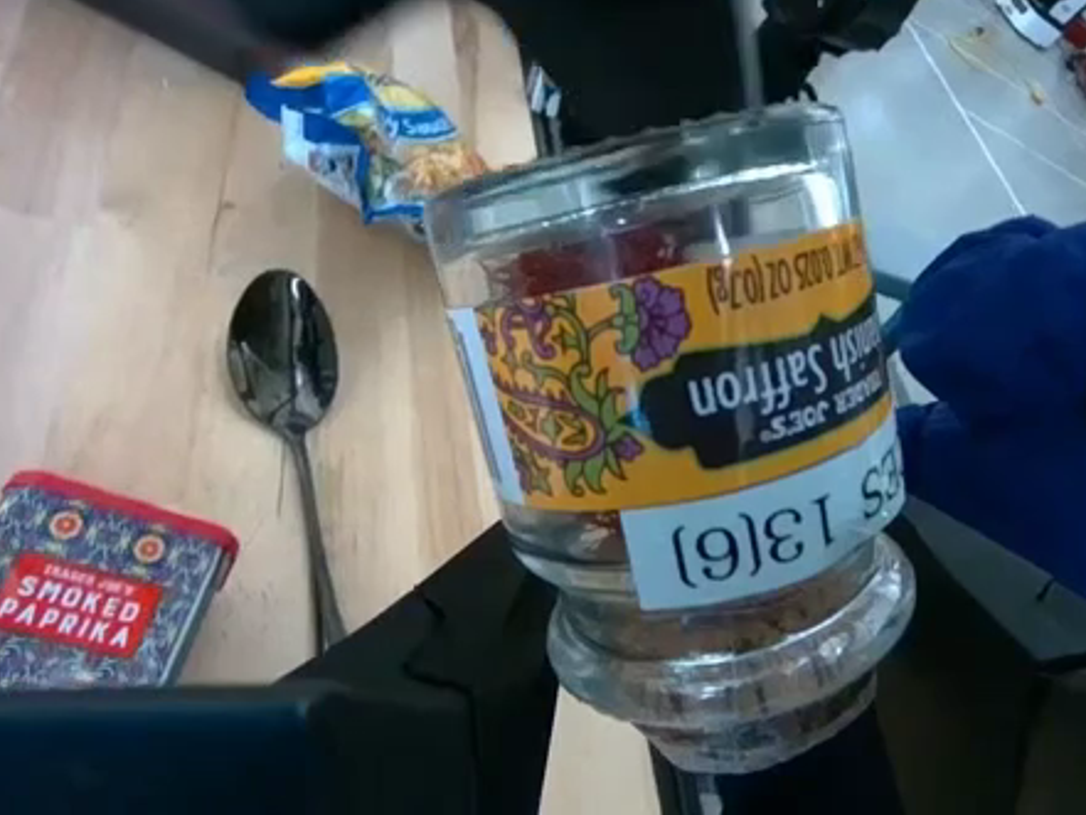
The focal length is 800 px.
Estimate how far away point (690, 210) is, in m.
0.06
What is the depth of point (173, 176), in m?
0.36
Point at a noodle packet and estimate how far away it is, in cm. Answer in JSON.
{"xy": [370, 139], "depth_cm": 34.9}
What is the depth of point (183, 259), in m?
0.34
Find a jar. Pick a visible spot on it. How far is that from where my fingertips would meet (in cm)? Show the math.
Where the fingertips would meet: at (701, 518), depth ~ 11.0 cm
Jar: at (651, 259), depth ~ 6.2 cm
Ahead = object depth - fingertip depth = 6.2 - 11.0 = -4.8 cm
Right of the fingertips ~ -0.8 cm
Down from the fingertips ~ -2.8 cm
Total distance = sqrt(ahead**2 + right**2 + down**2) = sqrt((-4.8)**2 + (-0.8)**2 + (-2.8)**2) = 5.6 cm
